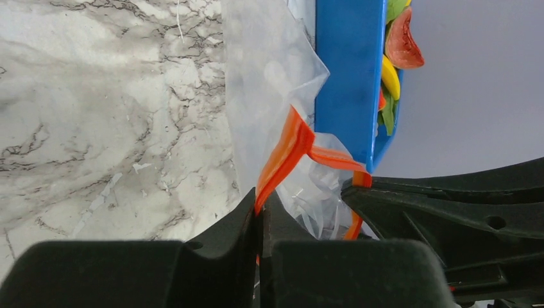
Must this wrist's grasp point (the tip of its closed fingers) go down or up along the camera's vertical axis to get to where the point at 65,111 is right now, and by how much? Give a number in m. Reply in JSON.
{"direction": "up", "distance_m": 0.050}

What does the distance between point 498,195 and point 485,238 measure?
0.086ft

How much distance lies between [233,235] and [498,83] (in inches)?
30.59

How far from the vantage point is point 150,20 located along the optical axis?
0.23 m

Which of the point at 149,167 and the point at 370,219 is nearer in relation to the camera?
the point at 370,219

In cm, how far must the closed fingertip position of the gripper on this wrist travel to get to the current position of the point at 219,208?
21.6

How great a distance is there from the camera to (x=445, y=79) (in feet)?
2.21

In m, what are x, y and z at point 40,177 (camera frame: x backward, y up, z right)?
(-0.182, -0.013, -0.155)

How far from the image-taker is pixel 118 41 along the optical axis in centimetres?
21.2

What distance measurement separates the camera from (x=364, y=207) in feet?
0.56

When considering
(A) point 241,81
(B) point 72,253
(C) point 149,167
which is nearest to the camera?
(B) point 72,253

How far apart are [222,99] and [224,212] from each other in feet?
0.47

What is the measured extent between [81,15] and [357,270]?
23.8cm

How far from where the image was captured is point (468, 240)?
167 mm

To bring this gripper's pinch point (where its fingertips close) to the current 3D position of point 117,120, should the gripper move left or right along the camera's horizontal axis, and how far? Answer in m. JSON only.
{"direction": "left", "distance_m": 0.119}

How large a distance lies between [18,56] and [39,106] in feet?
0.10

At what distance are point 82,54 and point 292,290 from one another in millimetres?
228

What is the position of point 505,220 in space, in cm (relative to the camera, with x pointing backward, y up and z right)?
(-14.6, -3.3, 12.3)

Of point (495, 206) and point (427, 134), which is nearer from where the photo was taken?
point (495, 206)

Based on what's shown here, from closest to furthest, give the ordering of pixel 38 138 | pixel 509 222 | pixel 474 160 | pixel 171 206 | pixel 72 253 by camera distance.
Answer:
pixel 72 253 → pixel 509 222 → pixel 38 138 → pixel 171 206 → pixel 474 160

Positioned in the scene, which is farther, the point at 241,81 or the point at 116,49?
the point at 241,81

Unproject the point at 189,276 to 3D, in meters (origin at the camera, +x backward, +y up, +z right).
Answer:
(-0.036, -0.016, -0.011)

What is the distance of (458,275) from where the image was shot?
0.555 ft

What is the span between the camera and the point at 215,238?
80 millimetres

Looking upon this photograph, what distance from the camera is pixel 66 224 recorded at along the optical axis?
7.87 inches

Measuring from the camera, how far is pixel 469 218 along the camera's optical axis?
5.92 inches

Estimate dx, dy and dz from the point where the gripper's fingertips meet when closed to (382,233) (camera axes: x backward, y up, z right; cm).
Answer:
(-3.1, -3.1, 7.7)
